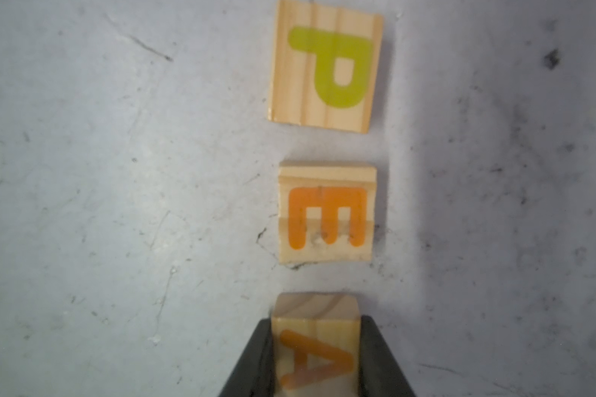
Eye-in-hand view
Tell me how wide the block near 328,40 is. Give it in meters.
roughly 0.029 meters
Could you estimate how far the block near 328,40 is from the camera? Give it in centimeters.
roughly 6.9 centimeters
